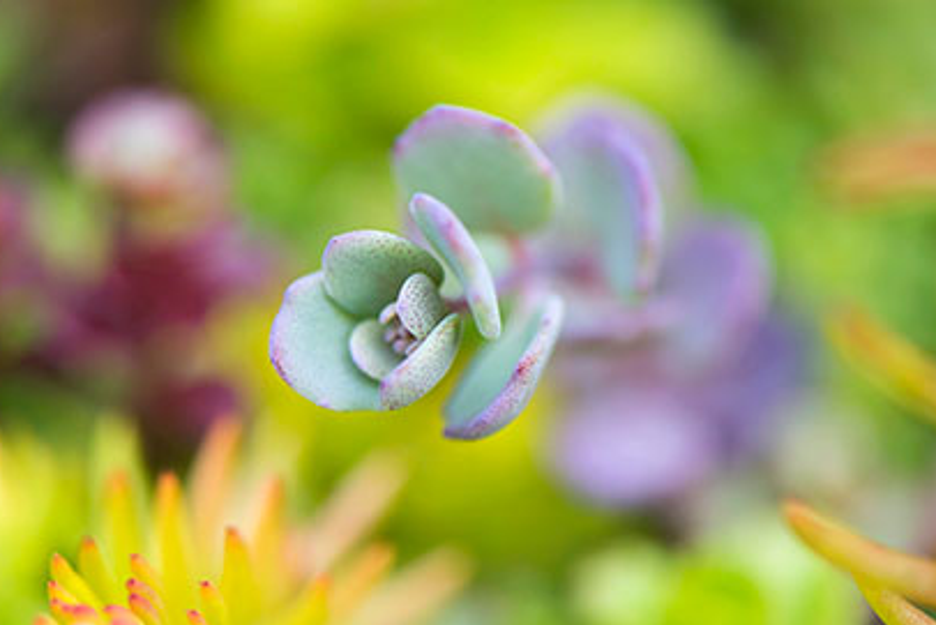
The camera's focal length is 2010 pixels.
### Estimate the distance from the camera to the lavender colored leaf at (607,201).
17.7cm.

### I want to know how far the rosette of leaves at (432,284) is from the camera.
14.2cm.

### Tell me how far into the scene point (725,464) sits, measured from the camera.
24.7cm.

### Please determine how far apart the lavender colored leaf at (607,201) and the rosette of leaves at (432,284) are.
3.8cm.

